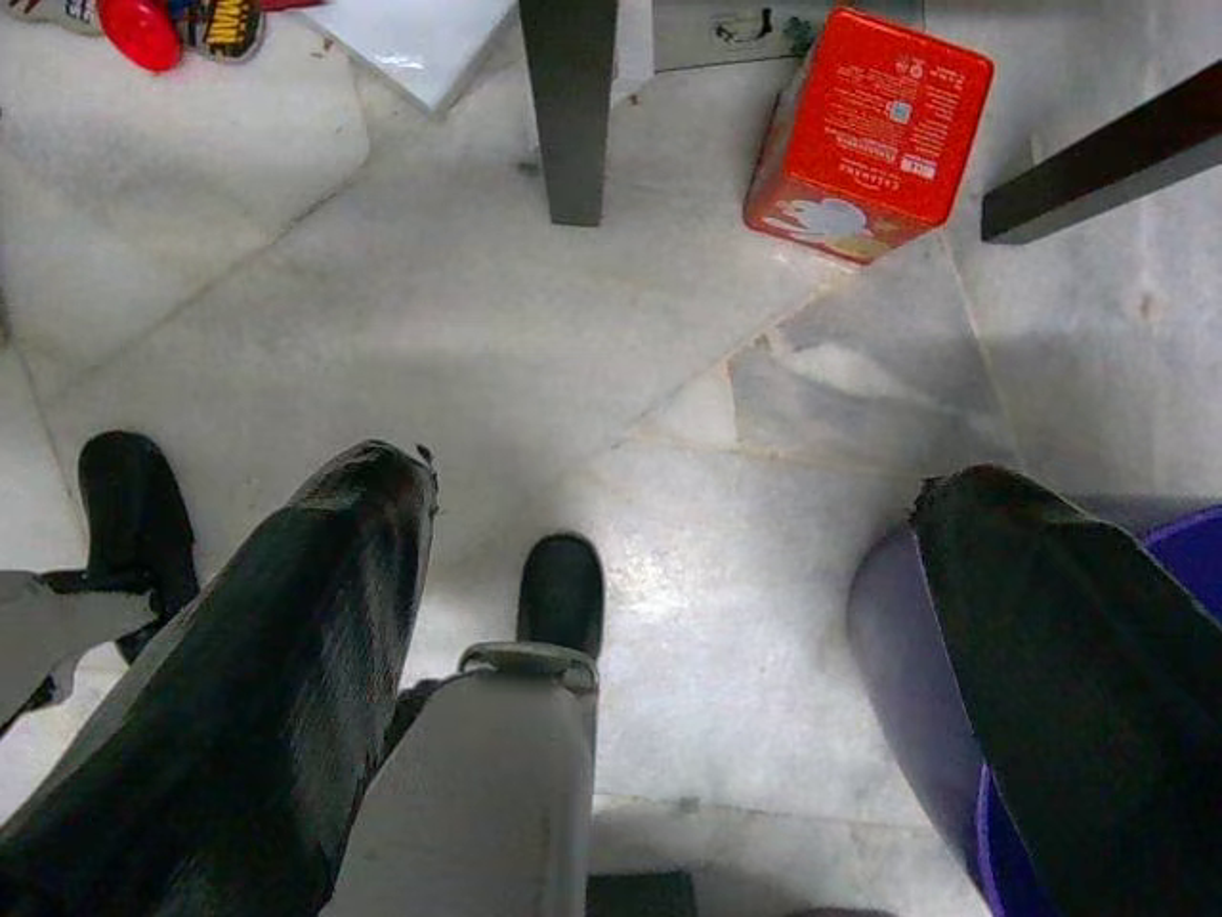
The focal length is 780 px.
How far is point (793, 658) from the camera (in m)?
0.65
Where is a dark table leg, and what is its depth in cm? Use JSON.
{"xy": [1083, 190], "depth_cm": 51.8}
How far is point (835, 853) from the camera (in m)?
0.65
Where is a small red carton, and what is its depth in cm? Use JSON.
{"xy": [860, 172], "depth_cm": 50.9}
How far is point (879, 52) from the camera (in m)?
0.50
